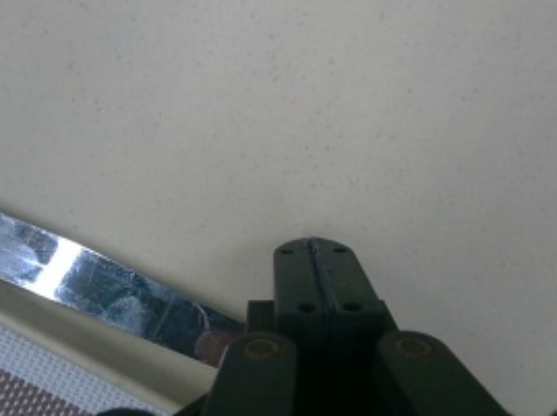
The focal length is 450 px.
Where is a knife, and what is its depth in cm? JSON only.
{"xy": [13, 249], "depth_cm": 11.5}
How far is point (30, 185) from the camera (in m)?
0.114
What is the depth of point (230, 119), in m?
0.114
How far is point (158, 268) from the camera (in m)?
0.117
